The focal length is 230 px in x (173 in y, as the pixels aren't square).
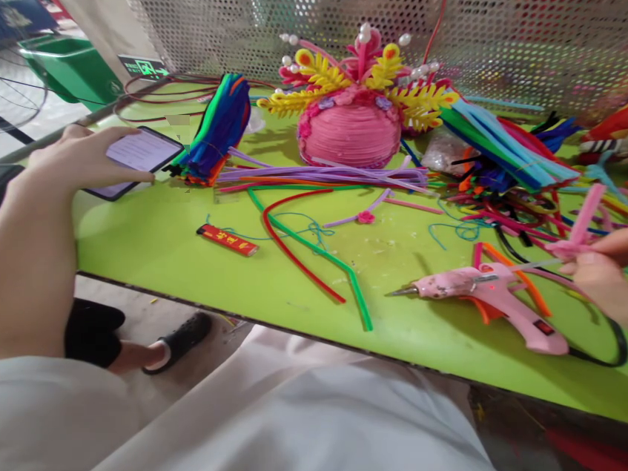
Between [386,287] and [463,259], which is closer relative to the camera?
[386,287]

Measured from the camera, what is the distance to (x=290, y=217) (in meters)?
0.310

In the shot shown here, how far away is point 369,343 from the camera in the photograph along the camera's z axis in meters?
0.218

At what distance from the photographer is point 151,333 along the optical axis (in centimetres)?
93.0

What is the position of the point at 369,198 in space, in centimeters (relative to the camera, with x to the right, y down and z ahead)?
(8.2, -7.2, 33.9)

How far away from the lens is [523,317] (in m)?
0.217

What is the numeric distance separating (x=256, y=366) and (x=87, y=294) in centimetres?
123.6

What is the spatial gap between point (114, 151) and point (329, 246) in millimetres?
369

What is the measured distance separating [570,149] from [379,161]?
40.0 cm

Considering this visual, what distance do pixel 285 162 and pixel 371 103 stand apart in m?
0.165

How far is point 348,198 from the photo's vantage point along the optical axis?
1.105ft

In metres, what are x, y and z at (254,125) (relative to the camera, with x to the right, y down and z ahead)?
(-0.117, -0.288, 0.456)

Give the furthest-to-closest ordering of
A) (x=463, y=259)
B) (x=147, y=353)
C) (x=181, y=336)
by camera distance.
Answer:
1. (x=181, y=336)
2. (x=147, y=353)
3. (x=463, y=259)

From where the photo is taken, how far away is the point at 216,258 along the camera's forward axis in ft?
0.889

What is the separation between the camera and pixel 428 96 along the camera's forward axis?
0.937ft

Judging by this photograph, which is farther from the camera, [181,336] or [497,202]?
[181,336]

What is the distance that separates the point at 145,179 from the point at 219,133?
140 mm

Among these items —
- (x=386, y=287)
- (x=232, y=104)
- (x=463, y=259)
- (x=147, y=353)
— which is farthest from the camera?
(x=147, y=353)

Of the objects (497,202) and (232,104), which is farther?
(232,104)

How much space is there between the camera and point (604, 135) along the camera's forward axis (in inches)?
16.31

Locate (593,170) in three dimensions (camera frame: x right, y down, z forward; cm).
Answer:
(44.3, -13.8, 36.7)

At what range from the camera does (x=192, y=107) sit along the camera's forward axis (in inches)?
19.46

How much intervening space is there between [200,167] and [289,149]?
0.167 m
